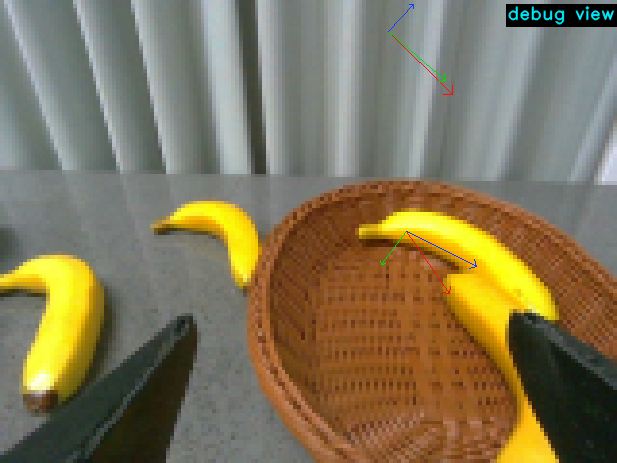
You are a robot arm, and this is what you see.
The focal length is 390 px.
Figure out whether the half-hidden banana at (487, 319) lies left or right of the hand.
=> right
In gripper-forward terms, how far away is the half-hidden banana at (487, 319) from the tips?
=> around 13.0 centimeters
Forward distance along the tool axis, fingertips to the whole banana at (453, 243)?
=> around 23.4 centimeters
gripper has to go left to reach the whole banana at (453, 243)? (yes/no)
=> no
